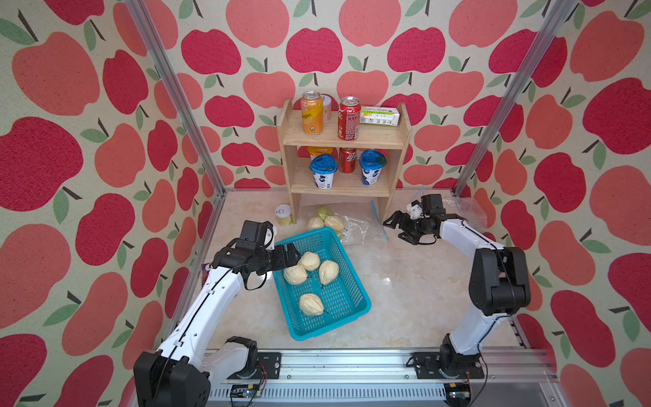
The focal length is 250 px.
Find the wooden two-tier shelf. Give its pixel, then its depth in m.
(348, 185), 0.955 m
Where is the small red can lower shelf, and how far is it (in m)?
(347, 157), 0.922 m
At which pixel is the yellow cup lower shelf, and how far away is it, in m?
(313, 151), 0.932 m
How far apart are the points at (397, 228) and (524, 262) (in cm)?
57.7
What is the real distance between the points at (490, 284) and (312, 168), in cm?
61.2
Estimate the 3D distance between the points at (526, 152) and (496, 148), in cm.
15.8
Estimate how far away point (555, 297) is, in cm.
73.2
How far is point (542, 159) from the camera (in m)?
0.780
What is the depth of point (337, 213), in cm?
113.0
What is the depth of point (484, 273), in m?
0.500
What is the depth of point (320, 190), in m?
0.939
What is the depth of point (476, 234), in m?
0.598
